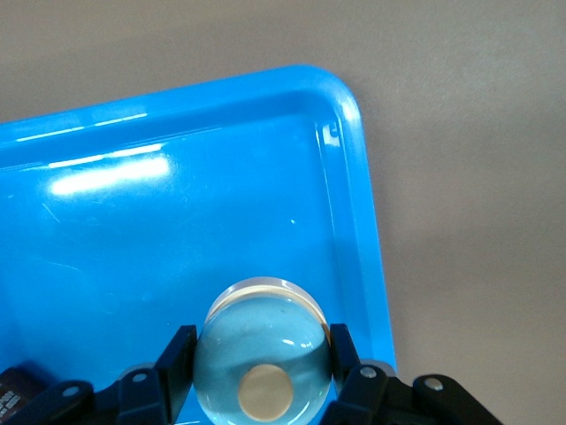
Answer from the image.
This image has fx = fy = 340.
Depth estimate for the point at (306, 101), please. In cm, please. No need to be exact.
21 cm
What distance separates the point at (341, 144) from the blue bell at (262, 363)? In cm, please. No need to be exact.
13 cm
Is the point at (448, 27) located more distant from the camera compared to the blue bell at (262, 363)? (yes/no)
yes
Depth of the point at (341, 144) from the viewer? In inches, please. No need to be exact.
8 in
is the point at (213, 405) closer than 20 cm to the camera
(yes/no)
yes
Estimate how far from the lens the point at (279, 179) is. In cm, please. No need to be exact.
23 cm
